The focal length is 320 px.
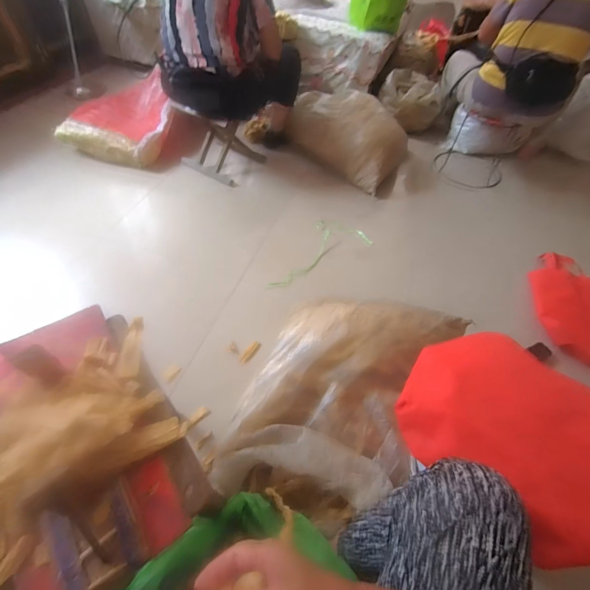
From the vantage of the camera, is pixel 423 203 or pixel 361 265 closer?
pixel 361 265

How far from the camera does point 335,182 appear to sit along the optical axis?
62.21 inches

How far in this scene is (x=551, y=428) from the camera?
0.55 meters

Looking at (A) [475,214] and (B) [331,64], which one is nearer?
(A) [475,214]

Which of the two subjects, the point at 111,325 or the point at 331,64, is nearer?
the point at 111,325

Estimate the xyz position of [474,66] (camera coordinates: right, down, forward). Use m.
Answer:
(0.802, -1.019, 1.451)

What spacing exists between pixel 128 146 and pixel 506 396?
1636mm

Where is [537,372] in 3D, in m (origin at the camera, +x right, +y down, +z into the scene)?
(0.472, 0.150, 0.632)

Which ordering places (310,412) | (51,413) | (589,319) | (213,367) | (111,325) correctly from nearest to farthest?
(51,413)
(111,325)
(310,412)
(213,367)
(589,319)

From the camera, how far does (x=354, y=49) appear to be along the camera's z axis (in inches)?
65.77

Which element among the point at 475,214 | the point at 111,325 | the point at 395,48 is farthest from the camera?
the point at 395,48

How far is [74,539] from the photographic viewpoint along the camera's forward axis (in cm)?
33.9

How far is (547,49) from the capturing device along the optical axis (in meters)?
1.19

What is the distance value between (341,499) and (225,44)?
1.43m

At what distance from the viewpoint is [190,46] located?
3.798ft

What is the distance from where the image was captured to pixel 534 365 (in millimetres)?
648

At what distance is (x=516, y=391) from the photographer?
23.39 inches

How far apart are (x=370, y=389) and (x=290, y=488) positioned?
0.904ft

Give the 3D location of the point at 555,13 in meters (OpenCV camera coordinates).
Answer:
(0.909, -0.984, 1.135)

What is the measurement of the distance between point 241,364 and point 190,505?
22.75 inches

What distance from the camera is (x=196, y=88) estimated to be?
1251 millimetres

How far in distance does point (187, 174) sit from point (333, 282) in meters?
0.91

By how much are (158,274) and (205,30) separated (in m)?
0.87
